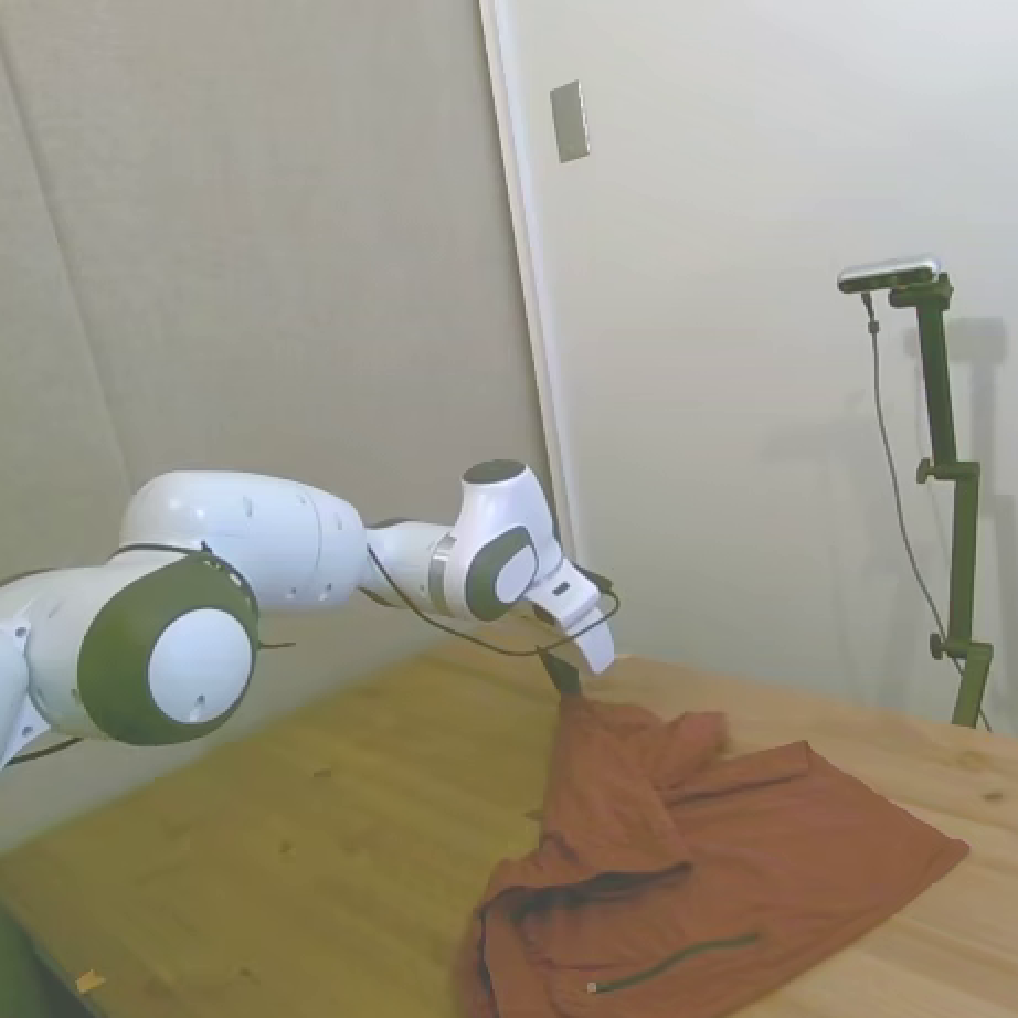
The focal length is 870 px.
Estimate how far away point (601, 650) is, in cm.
98.5
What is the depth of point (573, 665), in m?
1.084
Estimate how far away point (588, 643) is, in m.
0.971
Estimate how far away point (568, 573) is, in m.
0.987
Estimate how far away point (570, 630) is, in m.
0.961
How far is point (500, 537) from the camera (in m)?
0.883
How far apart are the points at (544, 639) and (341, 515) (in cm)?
40.9
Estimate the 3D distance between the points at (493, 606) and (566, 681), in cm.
25.0
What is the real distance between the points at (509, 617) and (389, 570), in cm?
22.2
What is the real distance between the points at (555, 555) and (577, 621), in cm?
7.8
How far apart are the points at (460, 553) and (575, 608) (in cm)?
15.5
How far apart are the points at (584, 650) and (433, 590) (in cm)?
18.9
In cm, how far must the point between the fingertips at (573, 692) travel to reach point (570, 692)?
1.6
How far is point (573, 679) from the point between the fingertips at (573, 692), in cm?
3.3
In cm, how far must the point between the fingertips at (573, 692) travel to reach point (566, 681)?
4.1
